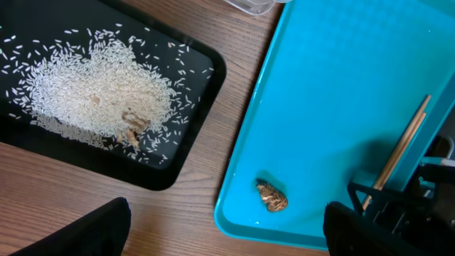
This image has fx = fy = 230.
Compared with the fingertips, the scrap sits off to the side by 2.4 in right.
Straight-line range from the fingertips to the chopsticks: 15.4 in.
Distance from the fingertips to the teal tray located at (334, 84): 11.2 in.
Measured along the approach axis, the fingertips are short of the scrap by 7.2 in.
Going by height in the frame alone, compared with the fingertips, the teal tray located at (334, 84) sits higher.
